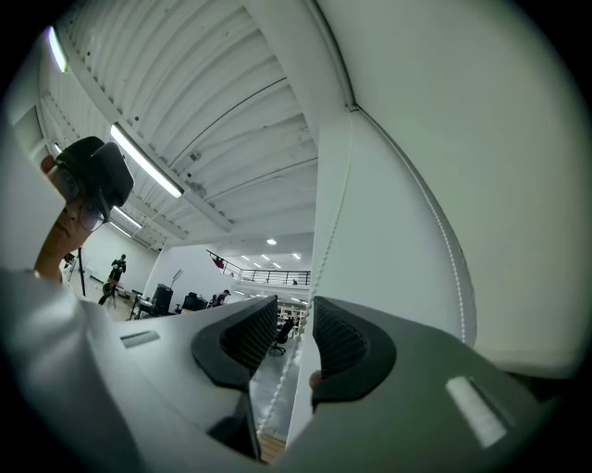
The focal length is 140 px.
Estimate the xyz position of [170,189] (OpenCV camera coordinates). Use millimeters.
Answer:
(-1440, -479, 1254)

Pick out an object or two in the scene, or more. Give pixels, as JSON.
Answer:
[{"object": "chain", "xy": [328, 240]}]

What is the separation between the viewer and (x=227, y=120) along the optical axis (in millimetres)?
935

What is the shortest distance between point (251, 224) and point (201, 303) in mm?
4066

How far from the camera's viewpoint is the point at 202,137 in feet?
3.479

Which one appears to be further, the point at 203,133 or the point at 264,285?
the point at 264,285

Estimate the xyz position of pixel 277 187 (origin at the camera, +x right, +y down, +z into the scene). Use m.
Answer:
(-0.212, -0.498, 1.552)

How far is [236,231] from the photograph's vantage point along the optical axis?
2.207 m

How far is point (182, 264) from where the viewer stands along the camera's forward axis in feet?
12.933

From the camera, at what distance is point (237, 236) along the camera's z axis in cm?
223.8

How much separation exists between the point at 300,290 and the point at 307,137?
5464 mm

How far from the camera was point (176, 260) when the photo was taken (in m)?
3.793

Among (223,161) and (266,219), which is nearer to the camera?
(223,161)

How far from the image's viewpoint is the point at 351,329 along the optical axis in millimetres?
63

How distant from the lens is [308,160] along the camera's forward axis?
1.217 meters

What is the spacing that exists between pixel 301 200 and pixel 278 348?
423.3 cm

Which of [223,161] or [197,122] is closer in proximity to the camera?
[197,122]

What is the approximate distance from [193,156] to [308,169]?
1.281 meters
